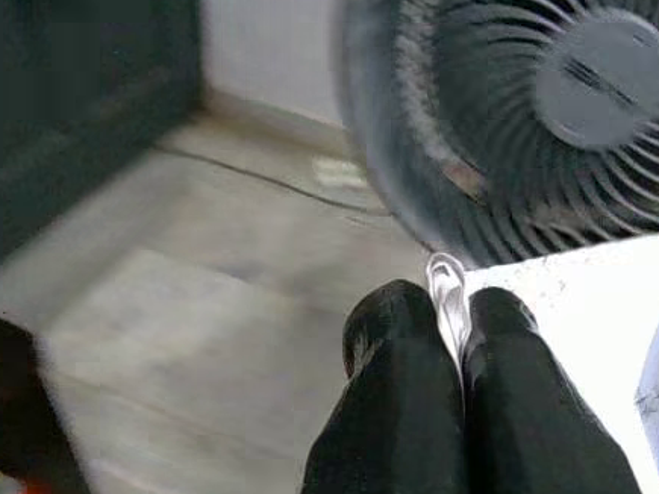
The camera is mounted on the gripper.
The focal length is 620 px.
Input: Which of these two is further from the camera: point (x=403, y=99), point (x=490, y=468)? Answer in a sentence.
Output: Between point (x=403, y=99) and point (x=490, y=468), the object deeper in the scene is point (x=403, y=99).
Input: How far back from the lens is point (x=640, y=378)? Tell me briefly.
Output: Point (x=640, y=378) has a depth from the camera of 11.4 centimeters.
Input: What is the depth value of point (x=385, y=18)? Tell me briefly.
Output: Point (x=385, y=18) lies at roughly 30.2 centimeters from the camera.
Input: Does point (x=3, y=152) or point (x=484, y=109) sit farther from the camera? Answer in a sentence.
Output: In this photo, of point (x=3, y=152) and point (x=484, y=109), the more distant one is point (x=3, y=152).
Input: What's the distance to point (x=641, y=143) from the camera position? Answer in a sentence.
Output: The distance between the camera and point (x=641, y=143) comes out to 28.5 centimeters.
